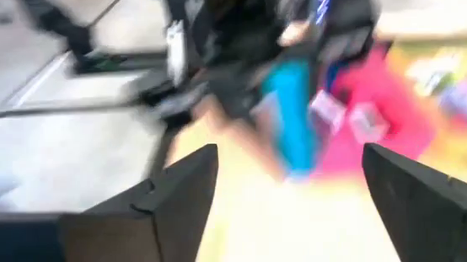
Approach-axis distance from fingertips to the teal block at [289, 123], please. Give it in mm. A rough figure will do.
56 mm

